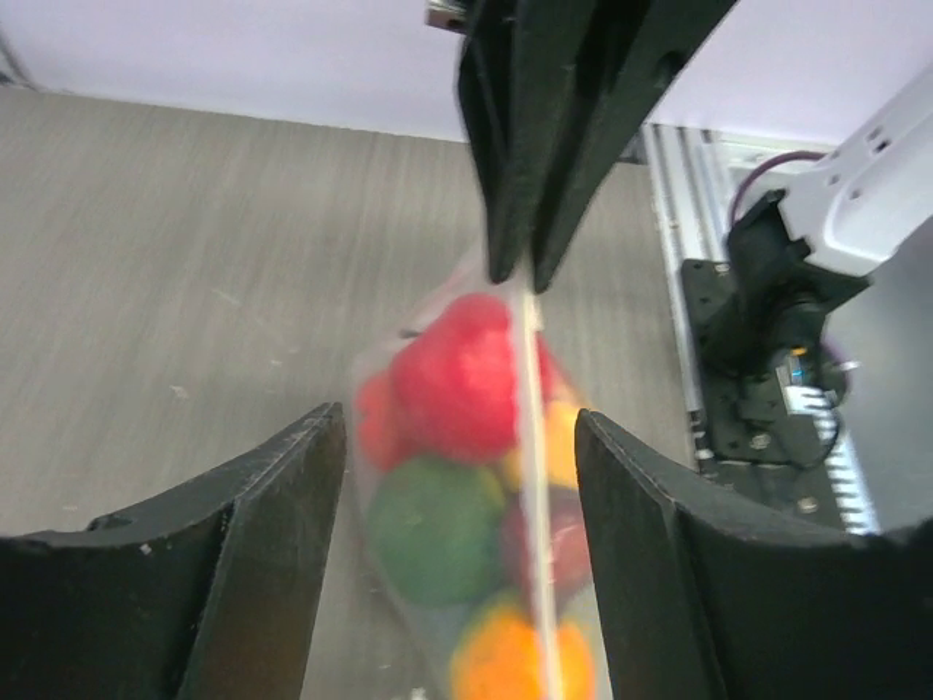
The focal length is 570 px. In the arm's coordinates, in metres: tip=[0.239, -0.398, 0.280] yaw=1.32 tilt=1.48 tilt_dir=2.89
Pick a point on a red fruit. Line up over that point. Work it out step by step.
Red fruit: at (455, 375)
Spot straight below the gripper: (436, 609)
Error right in the picture: about 0.002 m
Error up in the picture: about 0.060 m
Picture right, in the arm's axes = (cos(yaw), sin(yaw)) = (cos(1.32), sin(1.32)) = (0.248, 0.969)
Picture up, in the arm's axes = (-sin(yaw), cos(yaw)) = (-0.969, 0.248)
Move = error right * picture right + error up * picture up = 0.002 * (0.248, 0.969) + 0.060 * (-0.969, 0.248) = (-0.058, 0.017) m
Target = tip + move = (0.239, -0.398) + (-0.058, 0.017) = (0.181, -0.381) m
Length of the move = sqrt((-0.058)^2 + 0.017^2) = 0.060 m
Already lined up (within 0.02 m)? 0.060 >= 0.02, so no
